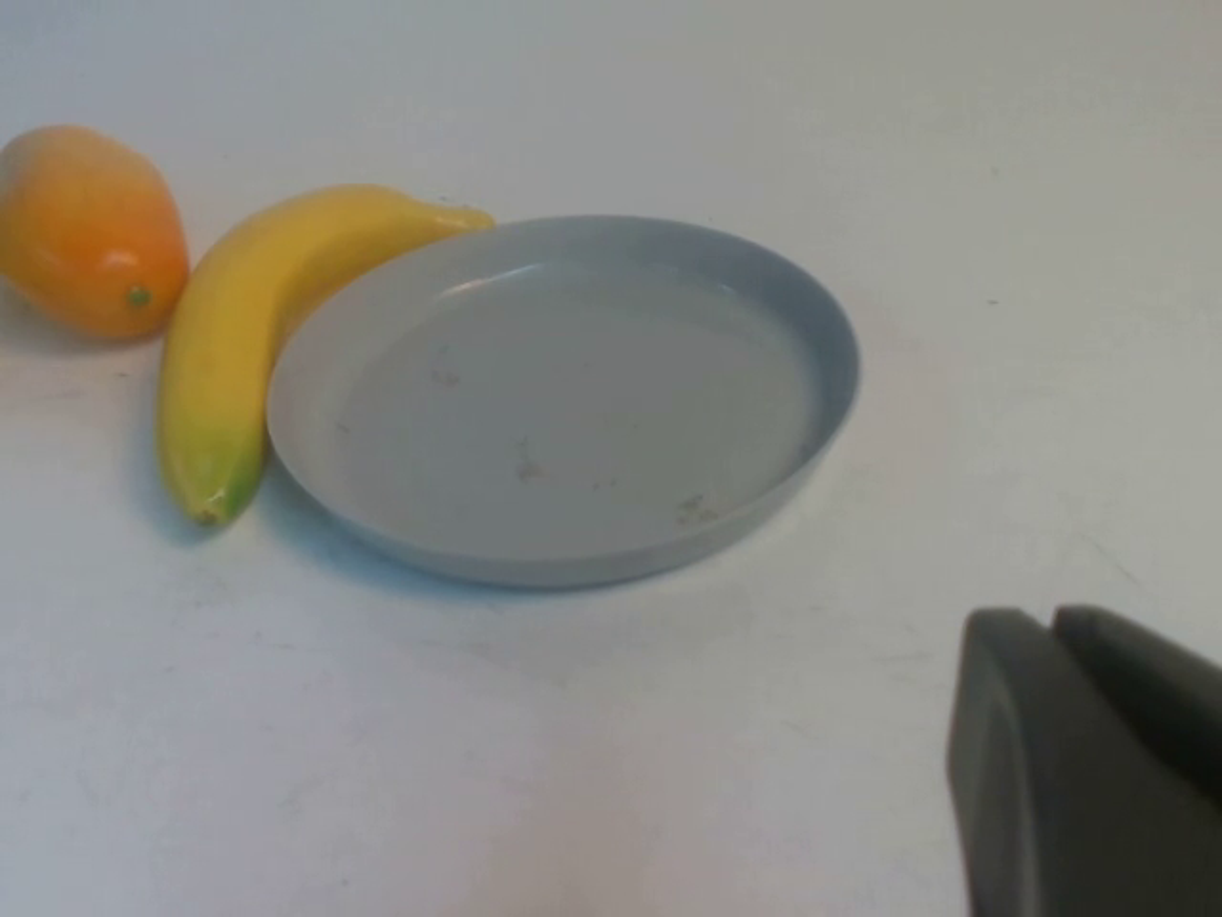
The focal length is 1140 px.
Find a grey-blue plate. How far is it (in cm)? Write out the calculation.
Position in the image: (802, 344)
Edge pixels: (270, 402), (850, 402)
Size in pixels = 850 − 270 = 580 px
True size ≈ 17.8 cm
Depth = focal length × true size / size in pixels = 1140 × 17.8 / 580 = 35.0 cm
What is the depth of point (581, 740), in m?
0.272
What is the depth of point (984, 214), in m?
0.460
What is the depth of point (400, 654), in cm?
29.5
